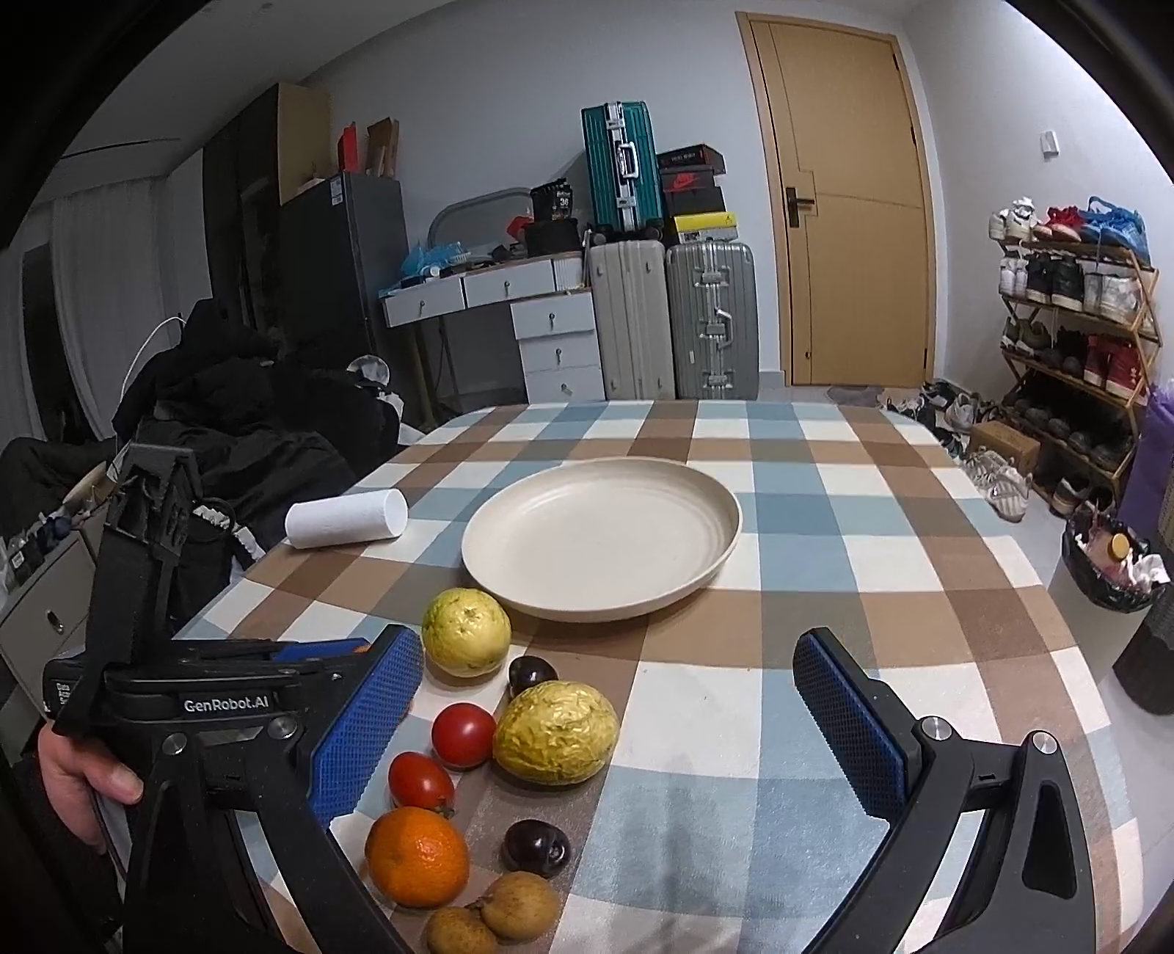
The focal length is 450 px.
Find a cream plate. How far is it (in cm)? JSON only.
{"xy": [613, 538], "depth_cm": 36.8}
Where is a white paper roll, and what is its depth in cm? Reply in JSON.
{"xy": [356, 518], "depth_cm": 38.0}
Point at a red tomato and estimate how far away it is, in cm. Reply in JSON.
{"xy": [462, 730], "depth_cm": 18.5}
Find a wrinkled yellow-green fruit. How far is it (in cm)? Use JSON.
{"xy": [556, 733], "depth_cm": 16.5}
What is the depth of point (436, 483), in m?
0.515
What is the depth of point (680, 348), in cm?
189.5
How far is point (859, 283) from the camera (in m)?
2.038
